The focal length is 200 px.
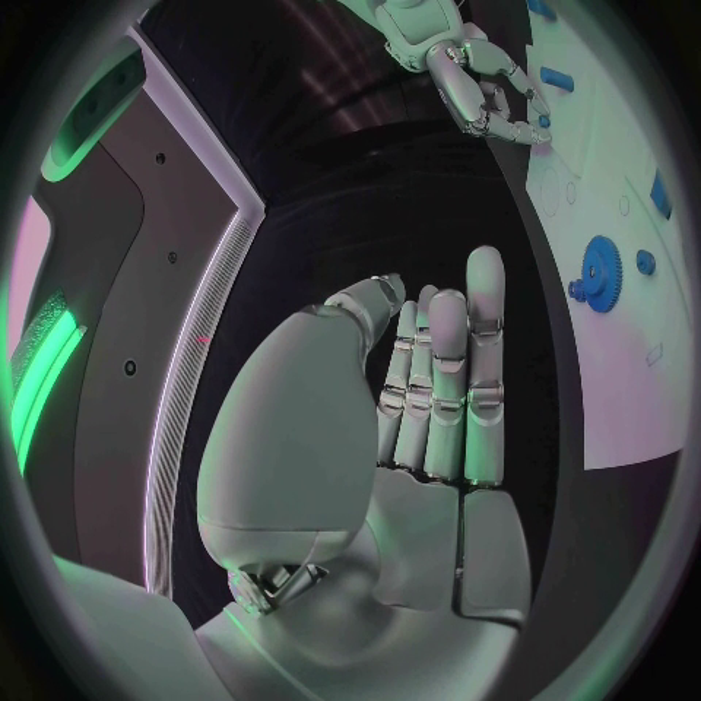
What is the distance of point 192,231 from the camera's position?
3.741ft

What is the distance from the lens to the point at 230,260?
135.8cm

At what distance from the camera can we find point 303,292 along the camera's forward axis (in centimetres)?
99.2

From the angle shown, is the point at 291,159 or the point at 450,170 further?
the point at 291,159

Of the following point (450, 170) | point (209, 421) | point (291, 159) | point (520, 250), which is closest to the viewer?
point (520, 250)

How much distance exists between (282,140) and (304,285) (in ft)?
3.72

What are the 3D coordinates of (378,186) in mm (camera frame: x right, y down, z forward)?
(149, -761, 987)

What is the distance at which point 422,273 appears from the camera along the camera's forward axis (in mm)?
733

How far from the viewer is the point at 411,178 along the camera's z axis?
0.90 m

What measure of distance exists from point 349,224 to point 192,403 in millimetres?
1425

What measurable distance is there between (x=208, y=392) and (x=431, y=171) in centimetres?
176.4

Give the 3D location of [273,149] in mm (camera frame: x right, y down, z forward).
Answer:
(-663, -1354, 1255)

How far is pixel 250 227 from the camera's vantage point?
1.49 m

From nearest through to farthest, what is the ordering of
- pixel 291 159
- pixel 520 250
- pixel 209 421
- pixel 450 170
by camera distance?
pixel 520 250
pixel 450 170
pixel 209 421
pixel 291 159

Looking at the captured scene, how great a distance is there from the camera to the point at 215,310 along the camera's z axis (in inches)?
50.19

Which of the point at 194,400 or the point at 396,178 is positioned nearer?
the point at 396,178

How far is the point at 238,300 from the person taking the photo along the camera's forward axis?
1.27 meters

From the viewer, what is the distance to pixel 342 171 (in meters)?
1.19

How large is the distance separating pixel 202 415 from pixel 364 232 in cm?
138.2

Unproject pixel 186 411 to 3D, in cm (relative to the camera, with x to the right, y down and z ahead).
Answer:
(-118.5, 34.0, 108.9)

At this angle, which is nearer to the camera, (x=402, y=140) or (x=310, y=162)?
(x=402, y=140)

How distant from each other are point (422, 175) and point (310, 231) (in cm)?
70.6

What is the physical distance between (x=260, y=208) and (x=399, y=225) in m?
1.43
